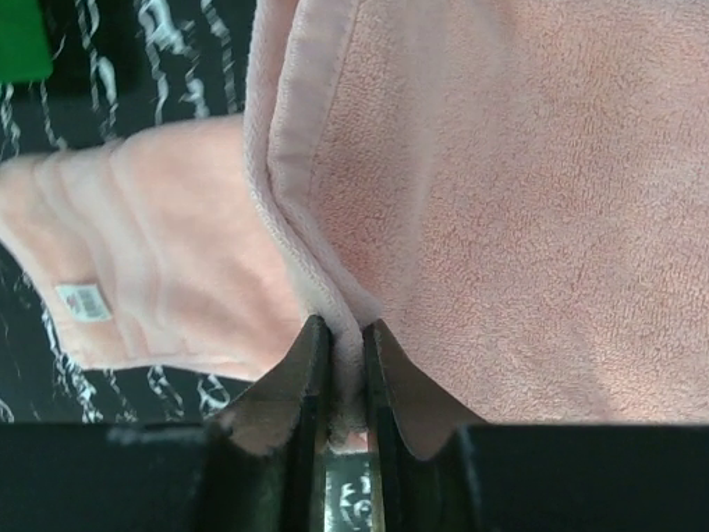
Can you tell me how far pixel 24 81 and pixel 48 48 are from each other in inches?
1.55

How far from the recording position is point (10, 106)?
38.7 centimetres

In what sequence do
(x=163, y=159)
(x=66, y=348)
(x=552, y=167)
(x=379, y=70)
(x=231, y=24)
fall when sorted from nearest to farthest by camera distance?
1. (x=379, y=70)
2. (x=552, y=167)
3. (x=231, y=24)
4. (x=163, y=159)
5. (x=66, y=348)

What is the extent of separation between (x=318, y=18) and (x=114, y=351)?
355 mm

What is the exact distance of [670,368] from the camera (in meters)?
0.166

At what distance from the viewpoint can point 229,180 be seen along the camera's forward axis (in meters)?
0.309

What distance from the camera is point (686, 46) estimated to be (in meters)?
0.149

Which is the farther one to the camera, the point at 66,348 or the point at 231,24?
the point at 66,348

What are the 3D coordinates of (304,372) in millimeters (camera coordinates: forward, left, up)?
(103, 9, -20)

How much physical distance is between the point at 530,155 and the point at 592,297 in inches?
1.88

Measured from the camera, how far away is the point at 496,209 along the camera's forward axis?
0.168 meters

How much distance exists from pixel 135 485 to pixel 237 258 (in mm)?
299

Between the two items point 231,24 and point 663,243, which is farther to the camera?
point 231,24

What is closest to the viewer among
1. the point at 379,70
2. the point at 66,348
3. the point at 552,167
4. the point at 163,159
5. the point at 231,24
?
the point at 379,70

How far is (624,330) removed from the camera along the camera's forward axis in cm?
16.7

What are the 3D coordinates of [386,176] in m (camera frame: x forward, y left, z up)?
(0.153, -0.009, 0.025)

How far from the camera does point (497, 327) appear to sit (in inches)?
6.75

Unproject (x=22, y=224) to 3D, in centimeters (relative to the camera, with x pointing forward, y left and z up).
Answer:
(37.9, 23.3, 2.9)

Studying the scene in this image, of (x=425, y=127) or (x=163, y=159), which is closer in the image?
(x=425, y=127)

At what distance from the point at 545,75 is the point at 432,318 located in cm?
7.9

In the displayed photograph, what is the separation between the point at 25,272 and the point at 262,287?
24.7cm

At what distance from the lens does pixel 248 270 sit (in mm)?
324

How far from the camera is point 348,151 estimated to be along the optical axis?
0.144 metres
